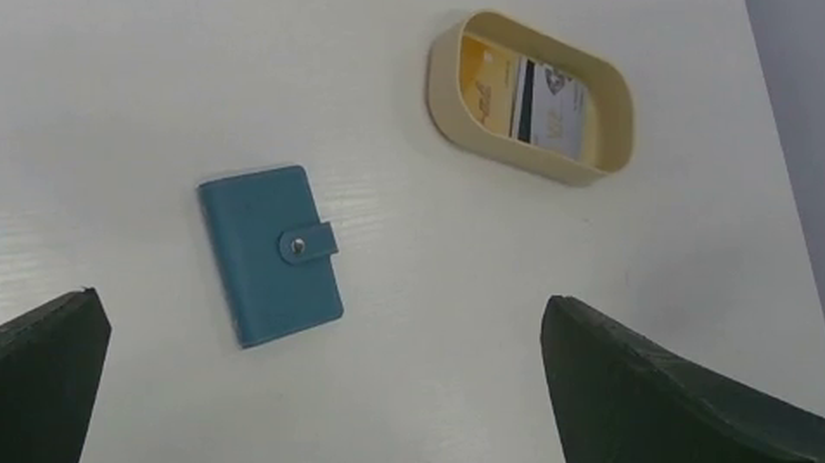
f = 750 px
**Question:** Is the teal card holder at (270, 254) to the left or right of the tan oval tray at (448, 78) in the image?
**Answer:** left

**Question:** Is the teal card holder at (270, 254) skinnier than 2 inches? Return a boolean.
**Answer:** false

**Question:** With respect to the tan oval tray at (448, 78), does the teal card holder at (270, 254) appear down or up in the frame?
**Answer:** down

